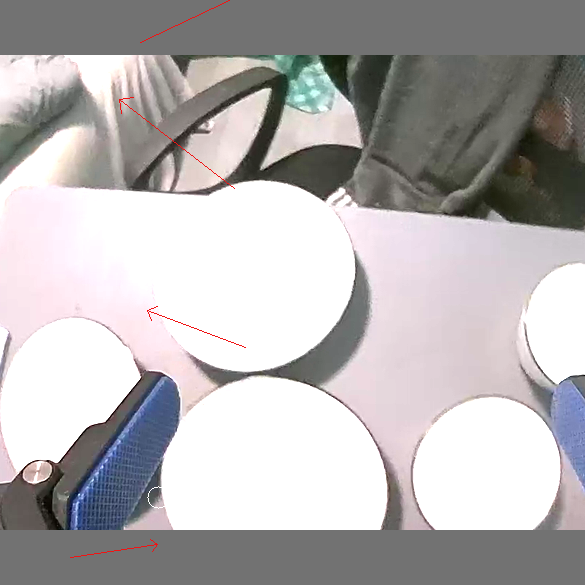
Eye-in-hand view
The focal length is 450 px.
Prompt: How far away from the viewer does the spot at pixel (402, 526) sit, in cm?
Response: 30.8 cm.

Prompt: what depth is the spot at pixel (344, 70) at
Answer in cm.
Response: 55.9 cm.

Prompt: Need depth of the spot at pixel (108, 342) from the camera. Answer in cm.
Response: 37.7 cm.

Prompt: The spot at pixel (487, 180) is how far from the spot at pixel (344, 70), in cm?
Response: 24.8 cm.

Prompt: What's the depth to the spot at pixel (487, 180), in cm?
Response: 50.4 cm.

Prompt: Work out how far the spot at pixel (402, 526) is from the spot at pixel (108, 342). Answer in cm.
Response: 28.9 cm.

